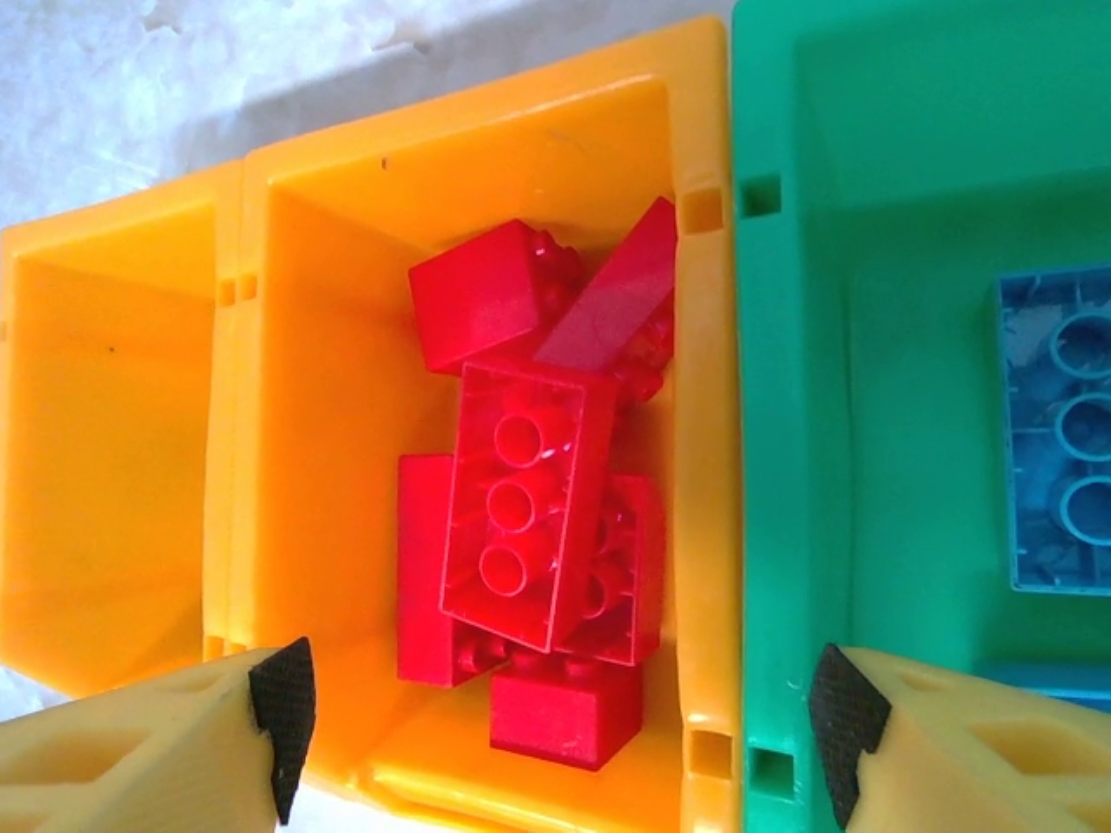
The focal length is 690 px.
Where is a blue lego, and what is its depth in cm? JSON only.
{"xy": [1054, 316], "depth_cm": 13.6}
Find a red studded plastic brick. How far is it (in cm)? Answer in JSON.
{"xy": [568, 710], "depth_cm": 16.9}
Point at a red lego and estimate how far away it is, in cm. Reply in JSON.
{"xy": [495, 290], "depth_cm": 18.6}
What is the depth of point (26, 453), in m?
0.218
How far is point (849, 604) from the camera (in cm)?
16.0
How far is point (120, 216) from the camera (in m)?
0.195
